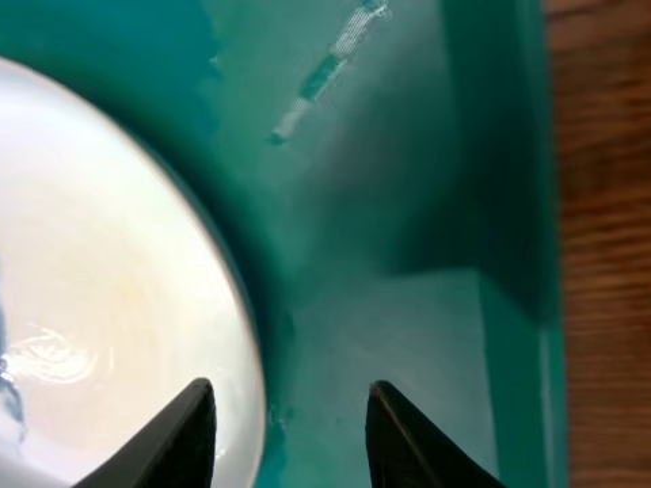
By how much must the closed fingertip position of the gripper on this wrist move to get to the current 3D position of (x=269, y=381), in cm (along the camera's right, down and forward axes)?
(-1.0, 1.0, 4.7)

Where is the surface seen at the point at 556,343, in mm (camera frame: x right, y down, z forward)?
(61, 26, 121)

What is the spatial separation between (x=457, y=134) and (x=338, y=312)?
58 mm

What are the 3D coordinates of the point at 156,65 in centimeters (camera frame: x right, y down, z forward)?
(-4.7, -4.9, 11.8)

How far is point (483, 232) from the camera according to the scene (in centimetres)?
11.6

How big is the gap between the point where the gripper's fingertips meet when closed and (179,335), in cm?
4.1

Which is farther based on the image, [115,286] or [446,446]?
[115,286]

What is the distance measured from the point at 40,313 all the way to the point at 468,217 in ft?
0.416

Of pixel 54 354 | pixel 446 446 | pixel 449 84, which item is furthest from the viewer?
pixel 54 354

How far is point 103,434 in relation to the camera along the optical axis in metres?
0.138

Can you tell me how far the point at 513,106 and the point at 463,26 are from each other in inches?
0.86

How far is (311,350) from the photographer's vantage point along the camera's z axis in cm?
13.6

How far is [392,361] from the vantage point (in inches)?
5.17

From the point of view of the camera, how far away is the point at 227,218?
0.128 metres

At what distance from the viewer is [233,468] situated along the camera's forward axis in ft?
0.476

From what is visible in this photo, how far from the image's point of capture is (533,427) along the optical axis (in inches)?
5.08

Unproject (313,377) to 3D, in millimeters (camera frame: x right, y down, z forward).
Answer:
(-4, 42, 138)

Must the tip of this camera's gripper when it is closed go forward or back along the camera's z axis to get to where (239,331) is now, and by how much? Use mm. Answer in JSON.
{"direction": "forward", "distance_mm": 22}

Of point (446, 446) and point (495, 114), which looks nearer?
point (446, 446)

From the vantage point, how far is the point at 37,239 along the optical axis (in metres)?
0.118

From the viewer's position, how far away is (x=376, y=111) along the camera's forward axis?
4.39 inches

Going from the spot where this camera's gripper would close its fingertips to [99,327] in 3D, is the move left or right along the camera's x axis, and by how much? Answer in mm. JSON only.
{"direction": "left", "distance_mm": 58}

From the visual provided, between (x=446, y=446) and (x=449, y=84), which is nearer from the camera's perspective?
(x=446, y=446)

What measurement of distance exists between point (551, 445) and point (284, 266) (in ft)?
0.300

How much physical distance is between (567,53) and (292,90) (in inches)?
2.49

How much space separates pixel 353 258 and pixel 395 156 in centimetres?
3.0

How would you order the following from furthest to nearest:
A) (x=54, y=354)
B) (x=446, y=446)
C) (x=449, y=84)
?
1. (x=54, y=354)
2. (x=449, y=84)
3. (x=446, y=446)
